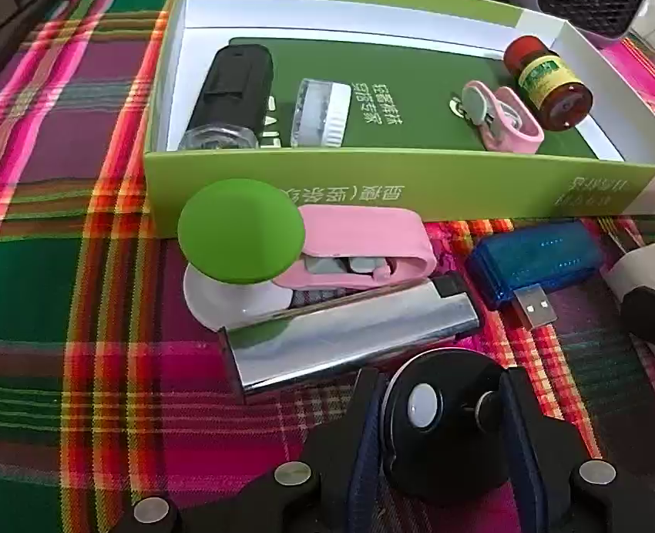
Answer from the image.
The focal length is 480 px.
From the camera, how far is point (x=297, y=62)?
21.7 cm.

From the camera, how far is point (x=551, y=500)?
6.5 cm.

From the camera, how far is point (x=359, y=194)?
14.8 cm.

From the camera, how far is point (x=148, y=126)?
12.8 cm.

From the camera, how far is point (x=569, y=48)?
25.3 cm.

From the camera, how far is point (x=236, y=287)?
13.4 cm.

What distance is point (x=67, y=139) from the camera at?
16.7 cm.

